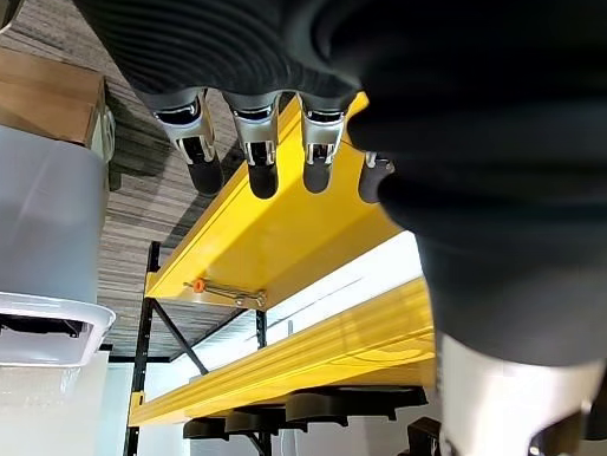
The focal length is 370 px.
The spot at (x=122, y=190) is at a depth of 97.2 cm.
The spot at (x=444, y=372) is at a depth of 9.0 cm.
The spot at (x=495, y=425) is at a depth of 8.7 cm.
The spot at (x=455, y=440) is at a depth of 10.0 cm.
